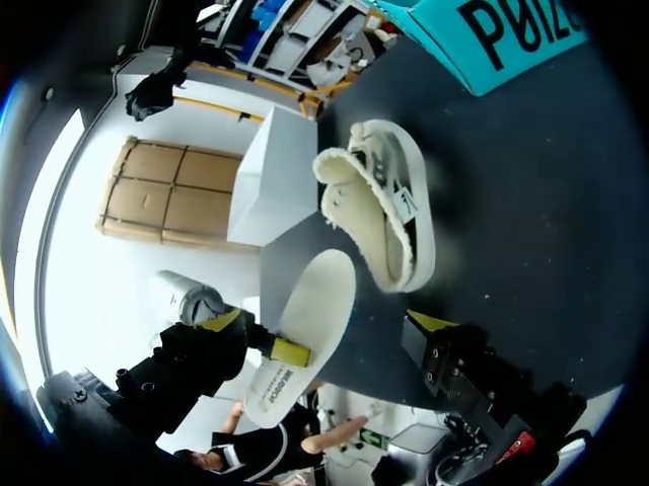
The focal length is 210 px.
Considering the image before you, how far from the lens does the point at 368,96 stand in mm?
382

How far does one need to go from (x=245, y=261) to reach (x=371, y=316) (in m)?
1.407

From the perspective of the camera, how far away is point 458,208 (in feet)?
0.704

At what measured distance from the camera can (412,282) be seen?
22.3cm

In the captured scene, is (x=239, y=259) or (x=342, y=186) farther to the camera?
(x=239, y=259)

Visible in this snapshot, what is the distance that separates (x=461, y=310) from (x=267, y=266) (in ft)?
2.058

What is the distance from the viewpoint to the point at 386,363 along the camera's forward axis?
261mm

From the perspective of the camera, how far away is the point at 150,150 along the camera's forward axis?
1.192 metres

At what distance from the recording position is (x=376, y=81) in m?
0.362

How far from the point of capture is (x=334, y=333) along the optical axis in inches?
8.11

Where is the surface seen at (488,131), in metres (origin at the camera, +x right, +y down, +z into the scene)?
(0.197, -0.132, 0.178)

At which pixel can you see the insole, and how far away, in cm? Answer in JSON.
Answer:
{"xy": [307, 334], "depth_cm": 22.4}

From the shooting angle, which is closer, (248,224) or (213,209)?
(248,224)

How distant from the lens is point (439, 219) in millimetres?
235

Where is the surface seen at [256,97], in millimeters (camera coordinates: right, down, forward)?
(-689, -1425, 1722)

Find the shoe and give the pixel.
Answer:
(383,218)

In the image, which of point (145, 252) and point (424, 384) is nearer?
point (424, 384)

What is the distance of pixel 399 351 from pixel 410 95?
40.2 centimetres

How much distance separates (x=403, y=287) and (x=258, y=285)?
4.842ft
